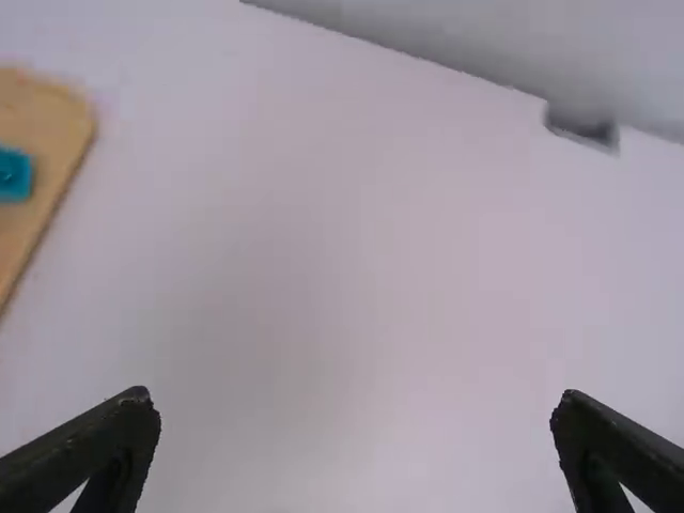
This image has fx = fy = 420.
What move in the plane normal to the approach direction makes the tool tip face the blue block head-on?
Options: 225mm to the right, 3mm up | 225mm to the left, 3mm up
225mm to the left, 3mm up
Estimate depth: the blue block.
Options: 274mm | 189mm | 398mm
274mm
